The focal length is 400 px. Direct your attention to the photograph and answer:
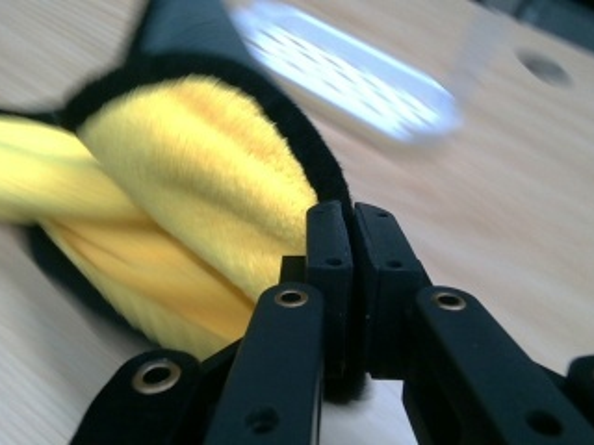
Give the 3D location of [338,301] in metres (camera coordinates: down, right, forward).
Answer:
(0.015, 0.008, 0.078)

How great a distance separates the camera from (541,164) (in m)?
0.287

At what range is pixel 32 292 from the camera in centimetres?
17.3

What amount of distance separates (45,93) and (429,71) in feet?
0.942

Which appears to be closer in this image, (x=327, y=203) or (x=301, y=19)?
(x=327, y=203)

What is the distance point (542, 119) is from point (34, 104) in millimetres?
369

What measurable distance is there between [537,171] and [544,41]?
0.238 meters

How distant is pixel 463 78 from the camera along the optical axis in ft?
1.133

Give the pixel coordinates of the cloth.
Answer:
(201, 156)

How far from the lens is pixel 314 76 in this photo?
0.284 m

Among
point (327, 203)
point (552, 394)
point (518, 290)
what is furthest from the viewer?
point (518, 290)

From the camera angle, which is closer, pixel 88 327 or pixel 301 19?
pixel 88 327

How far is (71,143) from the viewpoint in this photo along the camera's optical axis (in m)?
0.193

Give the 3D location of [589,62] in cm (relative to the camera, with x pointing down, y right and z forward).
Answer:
(-17.2, 31.3, 41.6)

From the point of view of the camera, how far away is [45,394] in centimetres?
15.0

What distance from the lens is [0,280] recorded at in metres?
0.174

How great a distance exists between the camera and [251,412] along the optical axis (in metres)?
0.048

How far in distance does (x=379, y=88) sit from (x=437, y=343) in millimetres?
259
